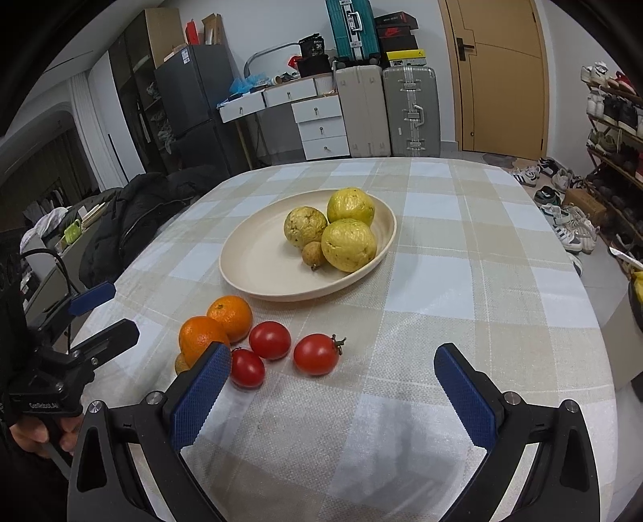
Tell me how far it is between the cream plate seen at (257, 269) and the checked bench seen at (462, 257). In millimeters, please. Approximately 217 millimeters
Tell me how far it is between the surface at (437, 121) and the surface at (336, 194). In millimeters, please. Approximately 1579 millimeters
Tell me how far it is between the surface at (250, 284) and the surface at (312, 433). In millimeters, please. Approximately 163 millimeters
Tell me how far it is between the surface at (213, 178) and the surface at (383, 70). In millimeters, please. Approximately 1346 millimeters
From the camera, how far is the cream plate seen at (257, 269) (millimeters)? Approximately 262 millimeters
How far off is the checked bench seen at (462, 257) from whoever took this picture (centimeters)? Approximately 22.4 centimeters
